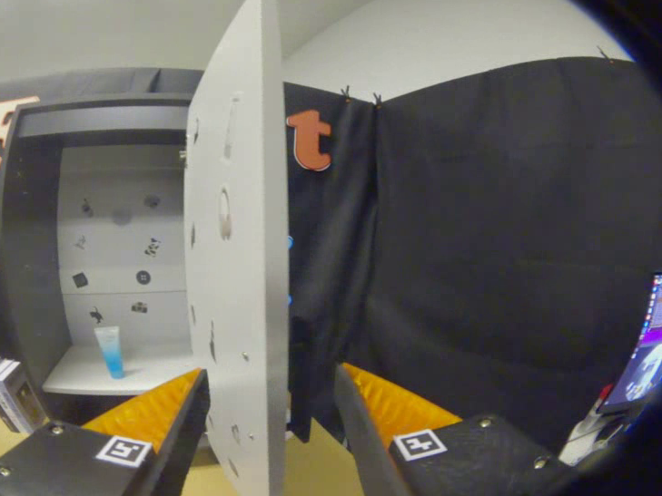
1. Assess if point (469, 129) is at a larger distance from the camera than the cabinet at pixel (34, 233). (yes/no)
yes
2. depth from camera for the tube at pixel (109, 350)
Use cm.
Somewhere near 41.8 centimetres.
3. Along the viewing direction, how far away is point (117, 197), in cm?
Point (117, 197) sits about 59.7 centimetres away.
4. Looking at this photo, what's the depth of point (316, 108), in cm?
The depth is 103.1 centimetres.
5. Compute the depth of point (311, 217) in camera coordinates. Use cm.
105.2 centimetres.
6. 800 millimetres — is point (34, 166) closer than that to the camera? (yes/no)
yes
